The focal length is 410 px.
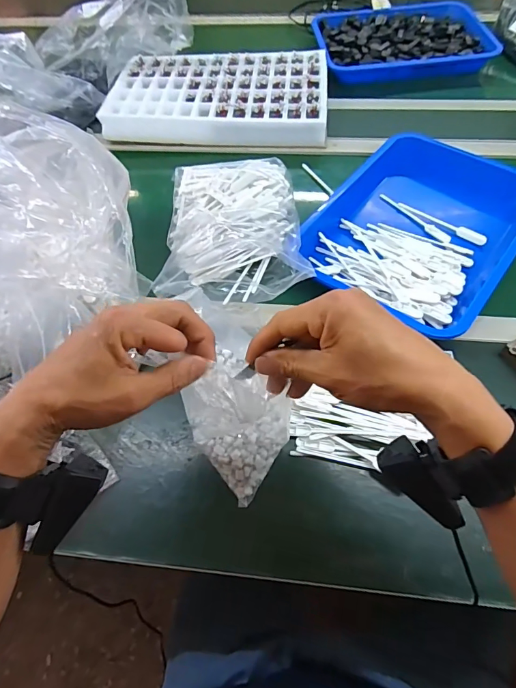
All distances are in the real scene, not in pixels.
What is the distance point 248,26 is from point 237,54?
28.3 cm

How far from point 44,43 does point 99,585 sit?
51.34 inches

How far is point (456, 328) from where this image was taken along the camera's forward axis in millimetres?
499

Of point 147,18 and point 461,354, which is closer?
point 461,354

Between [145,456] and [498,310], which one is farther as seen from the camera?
[498,310]

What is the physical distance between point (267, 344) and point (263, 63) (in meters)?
0.780

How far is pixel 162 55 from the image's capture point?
87.0cm

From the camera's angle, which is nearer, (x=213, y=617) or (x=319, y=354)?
(x=319, y=354)

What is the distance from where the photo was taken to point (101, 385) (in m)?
0.272

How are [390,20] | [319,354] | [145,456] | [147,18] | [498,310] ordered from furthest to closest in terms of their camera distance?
[390,20], [147,18], [498,310], [145,456], [319,354]

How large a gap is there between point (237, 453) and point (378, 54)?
35.13 inches

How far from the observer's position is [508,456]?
0.252 meters

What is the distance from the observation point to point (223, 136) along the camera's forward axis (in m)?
0.755

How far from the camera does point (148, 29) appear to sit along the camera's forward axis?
0.829 m

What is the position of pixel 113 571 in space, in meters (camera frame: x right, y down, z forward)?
(-0.382, 0.603, 1.080)

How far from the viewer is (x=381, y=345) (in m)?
0.263

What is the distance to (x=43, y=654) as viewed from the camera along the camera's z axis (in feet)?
3.194

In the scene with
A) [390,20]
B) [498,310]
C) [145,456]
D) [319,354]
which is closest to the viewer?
[319,354]

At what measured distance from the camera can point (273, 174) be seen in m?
0.622

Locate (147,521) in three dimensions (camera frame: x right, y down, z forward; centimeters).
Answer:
(-12.0, 19.2, 44.2)

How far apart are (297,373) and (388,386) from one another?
6.8 centimetres

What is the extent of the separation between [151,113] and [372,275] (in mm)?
514

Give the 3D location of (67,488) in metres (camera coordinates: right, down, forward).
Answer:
(-0.139, 0.105, 0.296)
